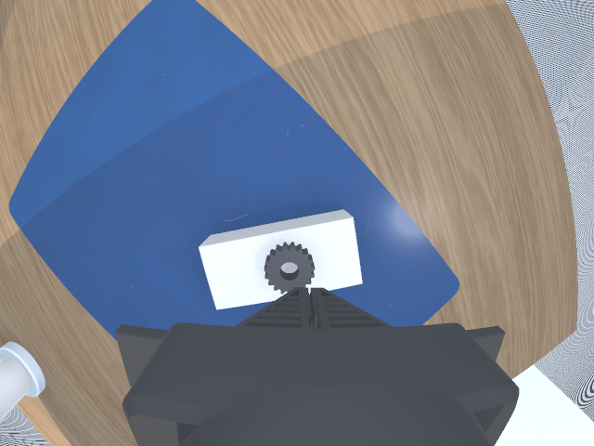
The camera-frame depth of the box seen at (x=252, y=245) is 9.0 inches.
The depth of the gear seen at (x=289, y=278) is 8.8 inches.
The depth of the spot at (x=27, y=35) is 8.5 inches.
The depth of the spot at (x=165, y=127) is 9.8 inches.
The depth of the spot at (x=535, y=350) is 12.3 inches.
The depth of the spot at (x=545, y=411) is 14.6 inches.
